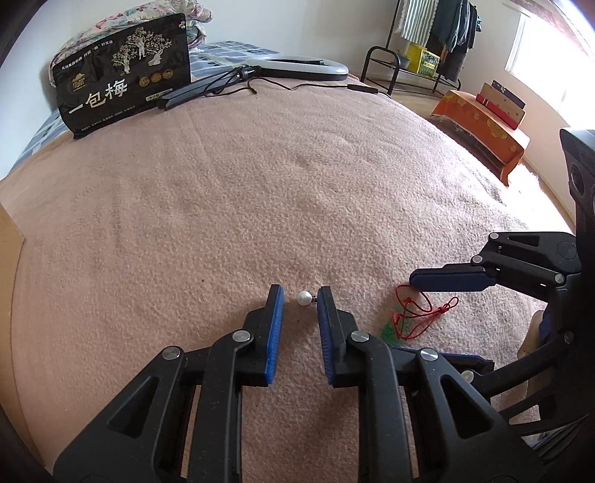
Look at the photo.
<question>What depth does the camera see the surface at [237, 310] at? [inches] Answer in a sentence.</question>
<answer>It's about 4.7 inches away.</answer>
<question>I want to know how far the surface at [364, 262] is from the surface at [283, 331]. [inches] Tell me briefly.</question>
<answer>roughly 2.8 inches</answer>
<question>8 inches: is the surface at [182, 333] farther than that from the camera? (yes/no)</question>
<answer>No</answer>
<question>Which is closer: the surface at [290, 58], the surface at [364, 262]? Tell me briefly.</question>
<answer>the surface at [364, 262]</answer>
